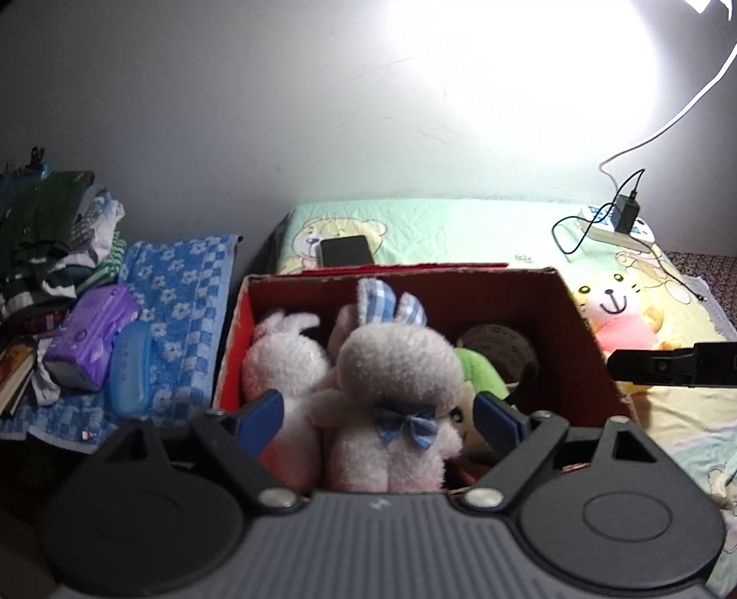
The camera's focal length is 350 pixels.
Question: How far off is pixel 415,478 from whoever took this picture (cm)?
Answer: 19.2 centimetres

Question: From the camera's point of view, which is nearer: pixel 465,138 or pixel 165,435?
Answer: Pixel 165,435

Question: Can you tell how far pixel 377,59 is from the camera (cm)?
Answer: 48.9 centimetres

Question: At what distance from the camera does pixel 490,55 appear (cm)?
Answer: 48.1 centimetres

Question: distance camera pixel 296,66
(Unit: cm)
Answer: 48.7 centimetres

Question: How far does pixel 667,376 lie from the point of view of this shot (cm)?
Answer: 12.0 centimetres

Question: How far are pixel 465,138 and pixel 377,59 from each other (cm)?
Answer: 22.3 centimetres

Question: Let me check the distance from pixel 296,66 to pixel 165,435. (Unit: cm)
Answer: 59.2 centimetres

